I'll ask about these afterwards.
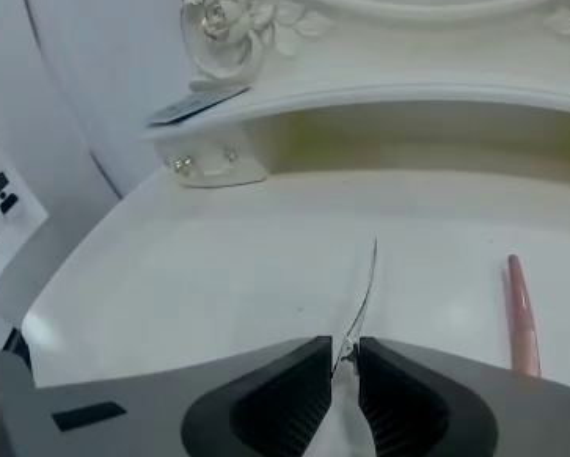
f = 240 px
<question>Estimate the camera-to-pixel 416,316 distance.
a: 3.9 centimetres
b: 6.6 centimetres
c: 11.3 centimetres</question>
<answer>c</answer>
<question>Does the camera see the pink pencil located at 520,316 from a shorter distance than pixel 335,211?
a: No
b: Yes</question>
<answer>b</answer>
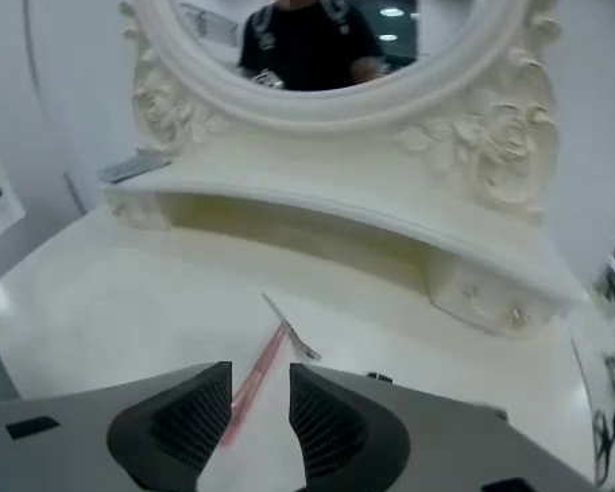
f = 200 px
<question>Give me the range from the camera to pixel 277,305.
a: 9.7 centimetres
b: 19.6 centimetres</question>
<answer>b</answer>
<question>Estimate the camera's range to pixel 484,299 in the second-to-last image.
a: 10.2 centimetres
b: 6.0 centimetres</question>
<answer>a</answer>
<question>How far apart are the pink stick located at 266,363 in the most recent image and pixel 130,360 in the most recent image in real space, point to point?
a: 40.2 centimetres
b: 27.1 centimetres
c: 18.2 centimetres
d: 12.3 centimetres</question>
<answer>d</answer>
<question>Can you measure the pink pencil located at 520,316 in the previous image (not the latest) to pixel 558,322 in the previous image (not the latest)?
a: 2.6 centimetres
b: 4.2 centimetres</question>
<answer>a</answer>
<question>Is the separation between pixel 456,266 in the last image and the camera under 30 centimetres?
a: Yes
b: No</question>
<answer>a</answer>
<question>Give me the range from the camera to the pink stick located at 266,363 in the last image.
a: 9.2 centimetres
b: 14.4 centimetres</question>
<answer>b</answer>
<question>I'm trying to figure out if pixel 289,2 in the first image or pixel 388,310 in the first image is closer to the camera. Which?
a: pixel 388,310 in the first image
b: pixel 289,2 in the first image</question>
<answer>a</answer>
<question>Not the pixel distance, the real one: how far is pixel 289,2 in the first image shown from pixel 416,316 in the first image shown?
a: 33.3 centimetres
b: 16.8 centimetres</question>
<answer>a</answer>
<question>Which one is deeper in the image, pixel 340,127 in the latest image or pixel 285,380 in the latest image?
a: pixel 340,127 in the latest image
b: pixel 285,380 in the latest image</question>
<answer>a</answer>
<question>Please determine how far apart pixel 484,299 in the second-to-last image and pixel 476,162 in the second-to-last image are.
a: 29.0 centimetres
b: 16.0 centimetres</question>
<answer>b</answer>
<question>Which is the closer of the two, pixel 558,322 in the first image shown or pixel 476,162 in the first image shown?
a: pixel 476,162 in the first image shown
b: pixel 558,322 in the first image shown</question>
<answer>b</answer>
